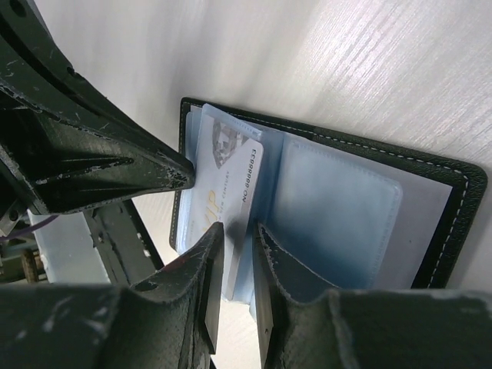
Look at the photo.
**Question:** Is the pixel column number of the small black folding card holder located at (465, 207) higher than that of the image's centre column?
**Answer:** yes

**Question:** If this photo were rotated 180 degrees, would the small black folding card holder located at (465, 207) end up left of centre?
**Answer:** yes

